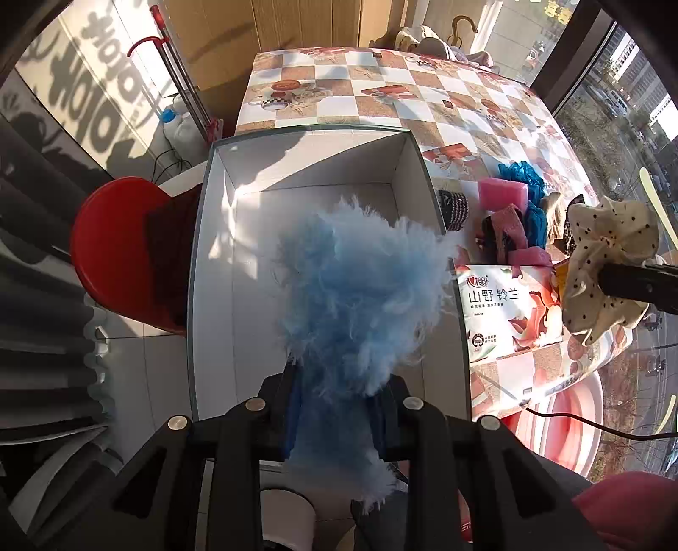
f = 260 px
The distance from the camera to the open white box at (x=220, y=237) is 24.9 centimeters.
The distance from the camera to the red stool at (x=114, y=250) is 39.3 centimeters.
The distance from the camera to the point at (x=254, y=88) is 36.4 centimeters.
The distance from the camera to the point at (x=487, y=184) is 27.9 centimeters.
